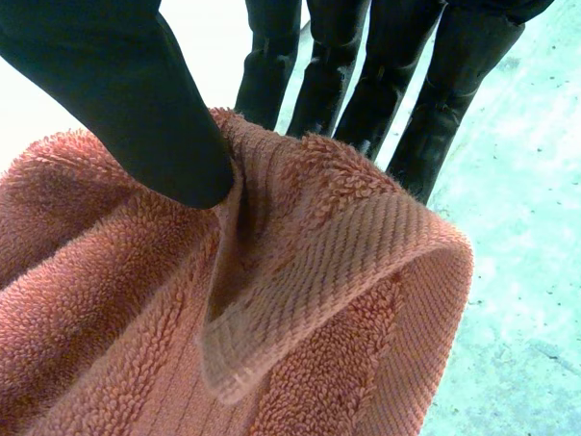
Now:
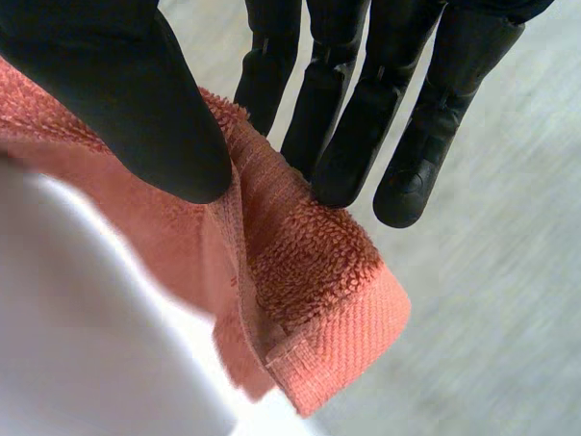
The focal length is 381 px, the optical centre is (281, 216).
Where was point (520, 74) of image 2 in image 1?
[477, 271]
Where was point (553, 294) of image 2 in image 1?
out of view
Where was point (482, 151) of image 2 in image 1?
[457, 343]
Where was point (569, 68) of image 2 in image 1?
[517, 265]
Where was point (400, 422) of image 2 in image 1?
out of view
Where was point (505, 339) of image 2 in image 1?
out of view
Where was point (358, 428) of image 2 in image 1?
out of view
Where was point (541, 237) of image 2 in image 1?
[527, 430]
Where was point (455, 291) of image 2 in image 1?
out of view
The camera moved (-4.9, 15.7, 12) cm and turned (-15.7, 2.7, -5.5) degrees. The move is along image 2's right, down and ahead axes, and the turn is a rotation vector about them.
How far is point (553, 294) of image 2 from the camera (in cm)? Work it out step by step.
Match in image 1: out of view, so can't triangulate
Depth: about 50.9 cm
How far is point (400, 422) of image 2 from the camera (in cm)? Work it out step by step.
Match in image 1: out of view, so can't triangulate
Depth: about 53.7 cm
